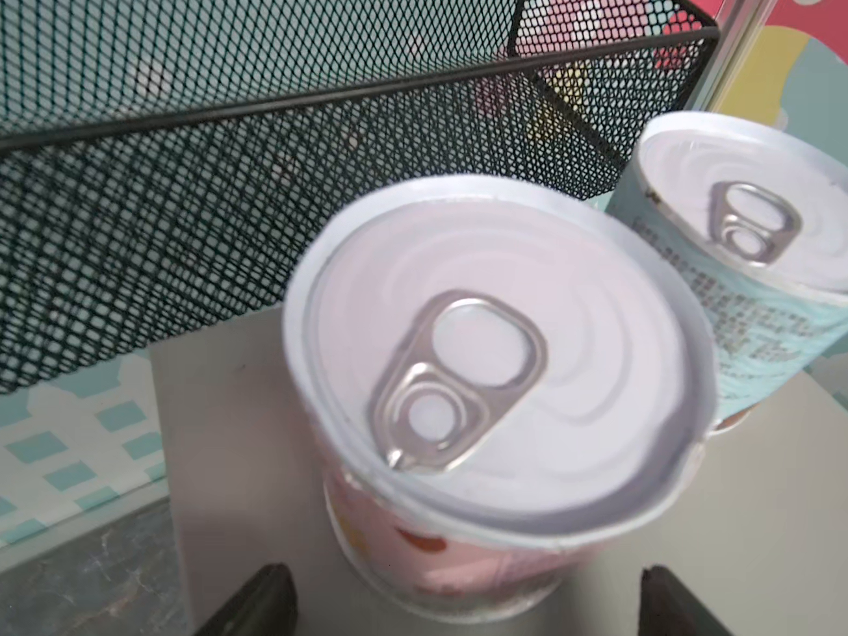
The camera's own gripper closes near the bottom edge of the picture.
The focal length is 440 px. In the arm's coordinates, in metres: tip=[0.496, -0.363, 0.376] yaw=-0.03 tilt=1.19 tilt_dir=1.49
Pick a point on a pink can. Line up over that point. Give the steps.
Pink can: pixel (495, 373)
Where the gripper would land: (458, 596)
Gap right in the image: about -0.001 m
Gap up in the image: about 0.019 m
Image right, in the arm's axes = (cos(yaw), sin(yaw)) = (cos(-0.03), sin(-0.03)) = (1.000, -0.030)
Image up, in the arm's axes = (-sin(yaw), cos(yaw)) = (0.030, 1.000)
Move = gap right * image right + gap up * image up = -0.001 * (1.000, -0.030) + 0.019 * (0.030, 1.000) = (0.000, 0.019) m
Goal = tip + move = (0.496, -0.363) + (0.000, 0.019) = (0.496, -0.344) m
Length of the move = sqrt(0.000^2 + 0.019^2) = 0.019 m
Lined up before the move (within 0.02 m)? 0.019 < 0.02, so yes
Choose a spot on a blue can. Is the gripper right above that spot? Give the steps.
Blue can: pixel (776, 239)
Where the gripper would land: (458, 596)
Gap right in the image: about 0.072 m
Gap up in the image: about 0.063 m
Image right, in the arm's axes = (cos(yaw), sin(yaw)) = (cos(-0.03), sin(-0.03)) = (1.000, -0.030)
Image up, in the arm's axes = (-sin(yaw), cos(yaw)) = (0.030, 1.000)
Move = gap right * image right + gap up * image up = 0.072 * (1.000, -0.030) + 0.063 * (0.030, 1.000) = (0.074, 0.061) m
Goal = tip + move = (0.496, -0.363) + (0.074, 0.061) = (0.570, -0.302) m
Length of the move = sqrt(0.074^2 + 0.061^2) = 0.096 m
Lined up (within 0.02 m)? 0.096 >= 0.02, so no
